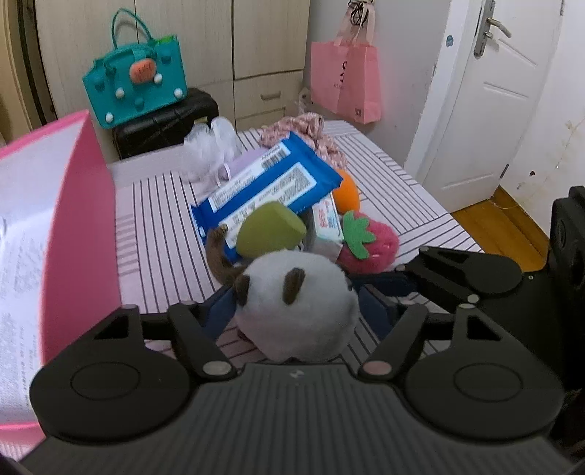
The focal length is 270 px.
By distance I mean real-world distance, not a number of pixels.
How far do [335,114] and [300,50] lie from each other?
36.5cm

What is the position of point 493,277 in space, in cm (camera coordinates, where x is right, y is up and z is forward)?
(12.5, -3.3, 13.6)

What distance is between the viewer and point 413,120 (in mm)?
725

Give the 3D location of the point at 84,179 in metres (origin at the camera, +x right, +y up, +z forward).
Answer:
(-0.177, 0.039, 0.176)

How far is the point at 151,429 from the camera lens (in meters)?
0.035

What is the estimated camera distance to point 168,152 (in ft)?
1.107

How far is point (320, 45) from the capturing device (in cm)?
83.3

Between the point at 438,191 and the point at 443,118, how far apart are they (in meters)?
0.394

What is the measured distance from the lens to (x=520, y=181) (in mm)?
1163

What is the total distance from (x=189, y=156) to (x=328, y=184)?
159mm

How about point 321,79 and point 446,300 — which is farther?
point 321,79

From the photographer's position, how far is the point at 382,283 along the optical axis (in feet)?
0.581

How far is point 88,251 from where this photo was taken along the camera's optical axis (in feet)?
0.504

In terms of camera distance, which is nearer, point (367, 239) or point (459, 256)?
point (459, 256)

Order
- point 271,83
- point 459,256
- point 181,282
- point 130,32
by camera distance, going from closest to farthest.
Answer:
point 459,256 < point 181,282 < point 130,32 < point 271,83

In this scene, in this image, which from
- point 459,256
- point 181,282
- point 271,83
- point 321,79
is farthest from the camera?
point 271,83

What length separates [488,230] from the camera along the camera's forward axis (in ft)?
4.003

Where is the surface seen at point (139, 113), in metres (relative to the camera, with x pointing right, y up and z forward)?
(-0.465, 0.336, 0.671)

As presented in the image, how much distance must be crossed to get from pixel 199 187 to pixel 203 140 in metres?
0.053

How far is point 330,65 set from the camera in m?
0.845

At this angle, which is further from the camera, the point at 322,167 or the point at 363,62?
the point at 363,62

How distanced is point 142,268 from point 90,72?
667mm

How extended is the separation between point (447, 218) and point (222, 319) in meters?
0.287
